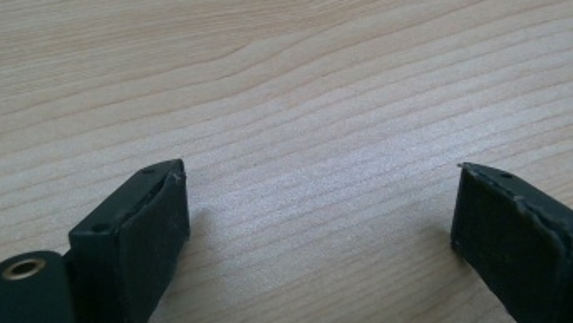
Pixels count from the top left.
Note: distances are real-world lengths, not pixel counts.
line length point [315, 213] to point [495, 32]	4.7 in.
3D distance between point [523, 255] and point [47, 228]	5.4 in.
true distance point [553, 44] to point [535, 220]	5.3 in.
